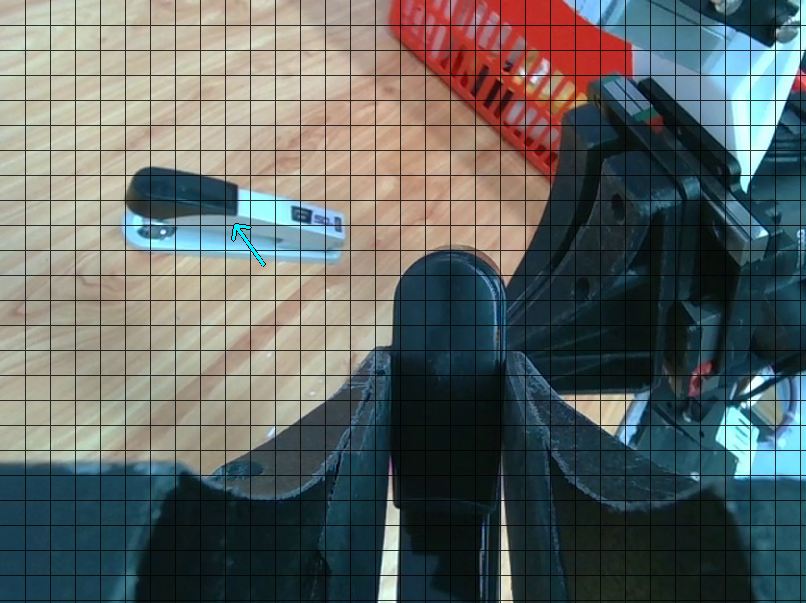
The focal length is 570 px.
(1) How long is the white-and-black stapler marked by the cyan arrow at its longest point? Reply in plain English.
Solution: Roughly 14.4 cm.
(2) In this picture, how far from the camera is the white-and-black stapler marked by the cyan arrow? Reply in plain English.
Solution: Roughly 39.2 cm from the viewpoint.
